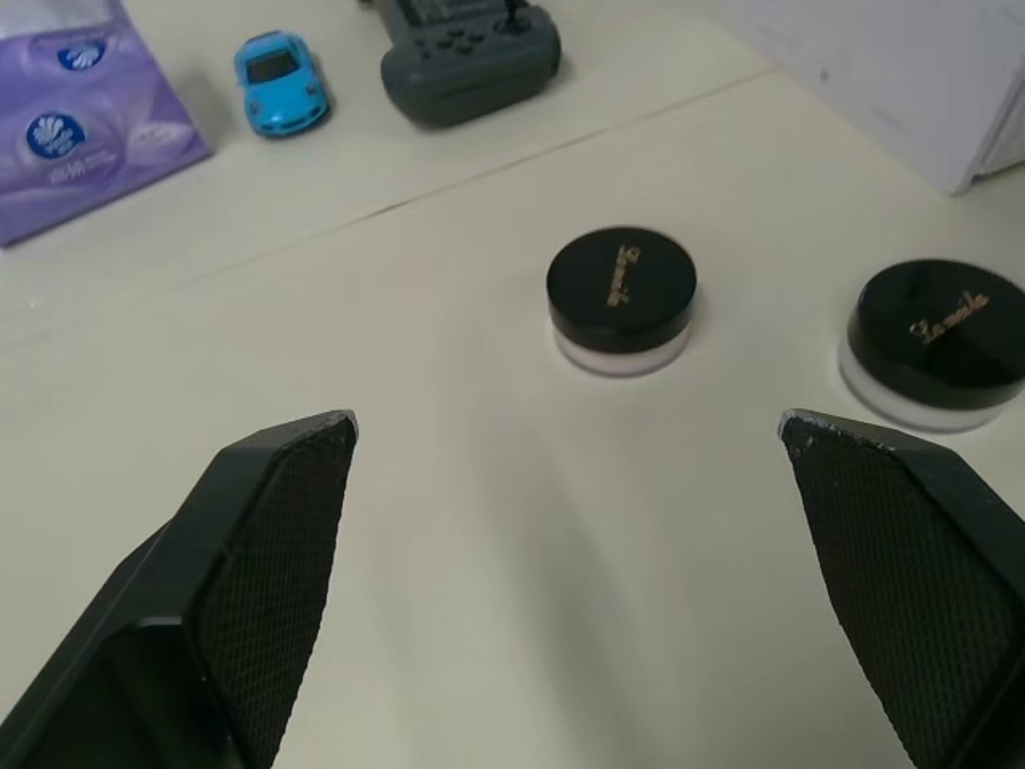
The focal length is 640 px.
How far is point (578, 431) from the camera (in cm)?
20.7
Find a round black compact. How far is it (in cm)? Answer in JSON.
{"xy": [934, 345], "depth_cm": 18.1}
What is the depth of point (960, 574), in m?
0.062
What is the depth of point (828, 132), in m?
0.285
